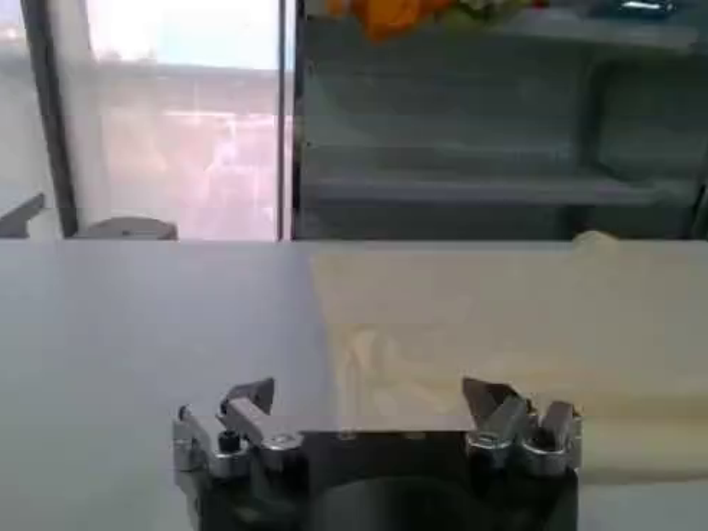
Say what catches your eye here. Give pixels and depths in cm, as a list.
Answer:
- shirt (574, 339): 35.9 cm

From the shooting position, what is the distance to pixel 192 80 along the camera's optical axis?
1.404m

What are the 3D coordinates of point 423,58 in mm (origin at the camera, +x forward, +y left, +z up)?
(1313, -189, 567)

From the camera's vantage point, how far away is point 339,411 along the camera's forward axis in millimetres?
266

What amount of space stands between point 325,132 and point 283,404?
1168 mm

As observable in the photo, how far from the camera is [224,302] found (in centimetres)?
37.6

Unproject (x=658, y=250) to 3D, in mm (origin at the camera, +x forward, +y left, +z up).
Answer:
(562, -356, 18)

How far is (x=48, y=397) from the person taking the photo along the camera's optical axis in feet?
0.848

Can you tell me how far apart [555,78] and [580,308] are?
47.73 inches

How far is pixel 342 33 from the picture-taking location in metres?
1.257

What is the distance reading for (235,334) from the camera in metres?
0.334

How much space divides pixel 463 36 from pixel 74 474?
137.9 centimetres

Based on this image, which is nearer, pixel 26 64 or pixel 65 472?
pixel 65 472

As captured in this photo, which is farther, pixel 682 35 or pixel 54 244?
pixel 682 35

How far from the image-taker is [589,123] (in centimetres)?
145.1

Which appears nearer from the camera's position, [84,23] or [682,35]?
[682,35]

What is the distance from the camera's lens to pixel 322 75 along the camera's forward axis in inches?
50.64

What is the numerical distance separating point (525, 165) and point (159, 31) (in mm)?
1109
